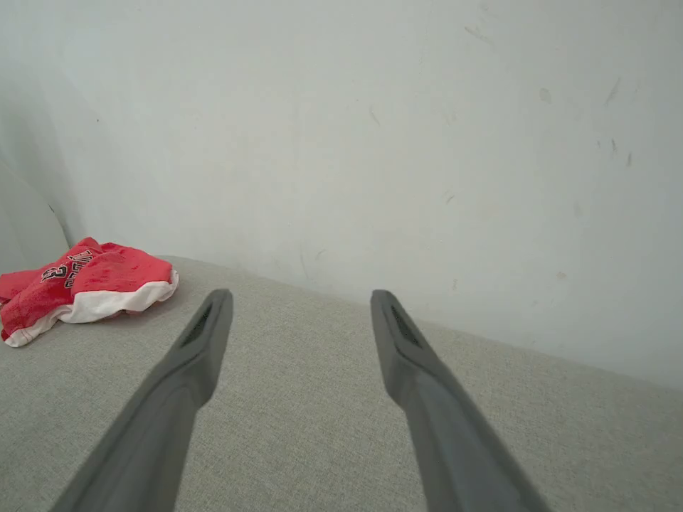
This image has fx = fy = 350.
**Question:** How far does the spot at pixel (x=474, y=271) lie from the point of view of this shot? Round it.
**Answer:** around 53 centimeters

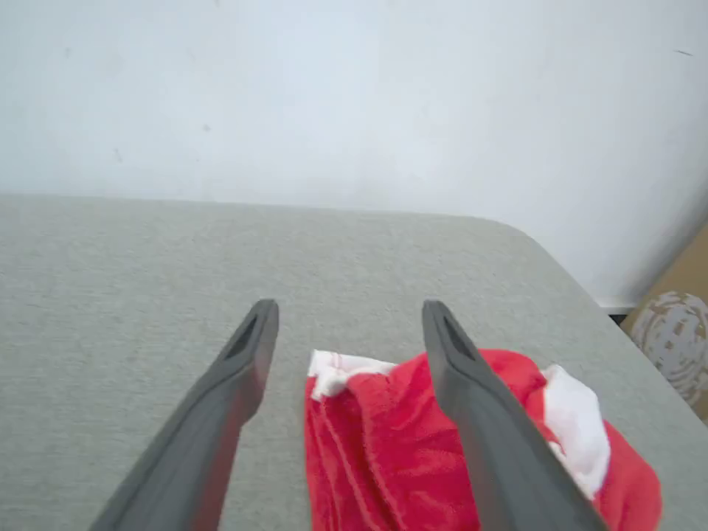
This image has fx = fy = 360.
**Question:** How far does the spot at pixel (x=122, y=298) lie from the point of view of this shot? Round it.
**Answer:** around 27 centimeters

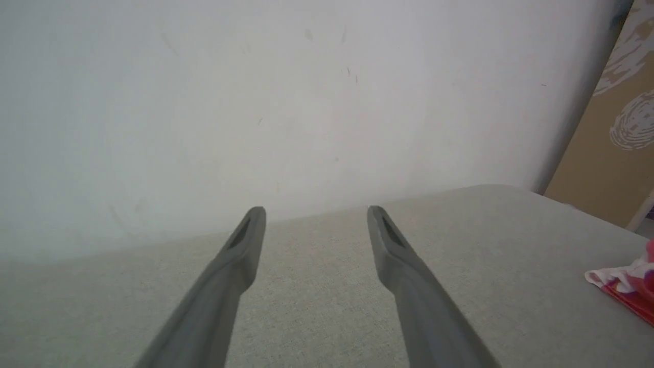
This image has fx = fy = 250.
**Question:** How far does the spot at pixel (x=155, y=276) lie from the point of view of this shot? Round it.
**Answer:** around 25 centimeters

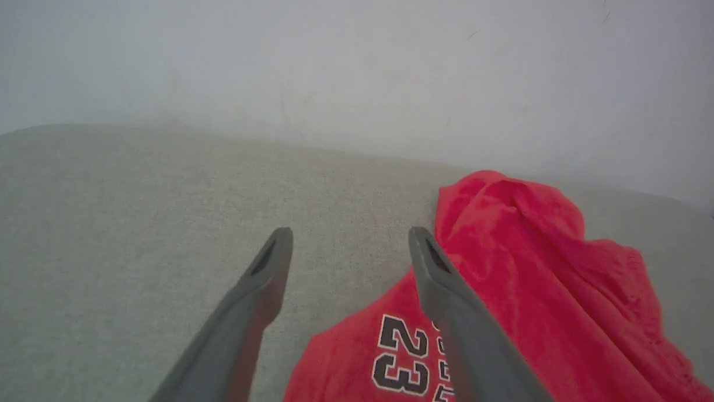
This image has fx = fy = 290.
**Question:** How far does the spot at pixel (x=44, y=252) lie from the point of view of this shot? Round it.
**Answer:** around 19 centimeters

